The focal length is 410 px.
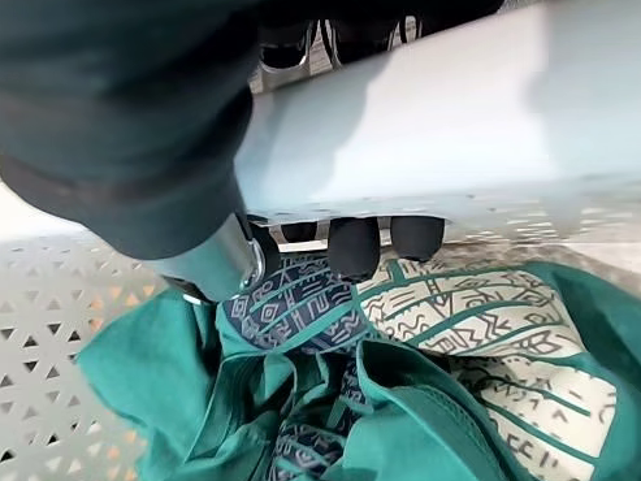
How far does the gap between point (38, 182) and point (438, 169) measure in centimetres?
5.8

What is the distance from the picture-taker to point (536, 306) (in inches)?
4.82

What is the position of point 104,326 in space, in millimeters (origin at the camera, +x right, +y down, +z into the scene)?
(-99, 40, 190)

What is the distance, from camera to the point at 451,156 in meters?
0.064

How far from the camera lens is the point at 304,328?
0.487 feet

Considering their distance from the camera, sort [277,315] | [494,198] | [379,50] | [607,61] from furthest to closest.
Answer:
1. [277,315]
2. [379,50]
3. [494,198]
4. [607,61]

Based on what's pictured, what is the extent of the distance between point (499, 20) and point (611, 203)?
40mm

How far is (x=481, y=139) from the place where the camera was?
2.38 inches

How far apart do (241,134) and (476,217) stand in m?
0.059

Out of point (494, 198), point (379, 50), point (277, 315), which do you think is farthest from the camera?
point (277, 315)

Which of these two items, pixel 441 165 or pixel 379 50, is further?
pixel 379 50

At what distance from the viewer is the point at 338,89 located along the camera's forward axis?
72 mm

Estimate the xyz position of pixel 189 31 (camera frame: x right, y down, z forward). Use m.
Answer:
(-0.015, -0.023, 0.046)

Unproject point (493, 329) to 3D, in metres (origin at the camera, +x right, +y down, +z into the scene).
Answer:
(0.051, 0.026, 0.123)

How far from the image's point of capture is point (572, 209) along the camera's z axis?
82 millimetres

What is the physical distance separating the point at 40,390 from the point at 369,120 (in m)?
0.182

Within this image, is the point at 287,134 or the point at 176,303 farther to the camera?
the point at 176,303

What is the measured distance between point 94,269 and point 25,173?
5.76 inches

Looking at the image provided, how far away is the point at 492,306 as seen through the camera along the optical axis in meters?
0.124

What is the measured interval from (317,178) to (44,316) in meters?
0.155

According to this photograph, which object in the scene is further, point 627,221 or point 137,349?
point 137,349

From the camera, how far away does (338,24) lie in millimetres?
82

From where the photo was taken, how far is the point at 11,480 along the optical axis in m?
0.165
